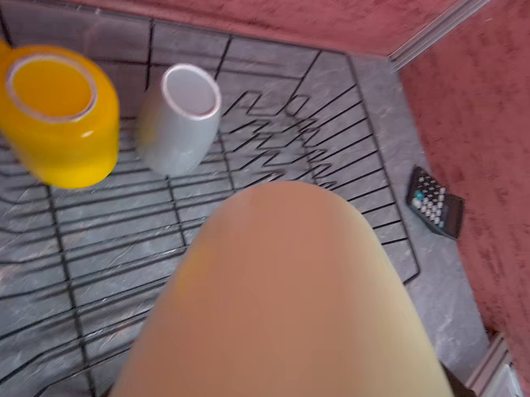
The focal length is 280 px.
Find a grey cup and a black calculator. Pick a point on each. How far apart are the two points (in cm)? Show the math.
Grey cup: pixel (178, 128), depth ≈ 24.9 cm
Black calculator: pixel (436, 208), depth ≈ 63.5 cm
Difference in the image plane ≈ 45.6 cm
Depth difference = 63.5 - 24.9 = 38.6 cm
Distance = sqrt(difference in the image plane^2 + depth difference^2) = sqrt(45.6^2 + 38.6^2) = 59.7 cm
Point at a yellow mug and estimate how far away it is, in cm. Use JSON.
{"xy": [52, 114], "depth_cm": 19.5}
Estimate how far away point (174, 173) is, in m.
0.319
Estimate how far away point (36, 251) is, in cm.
26.4
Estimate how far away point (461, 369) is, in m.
0.585
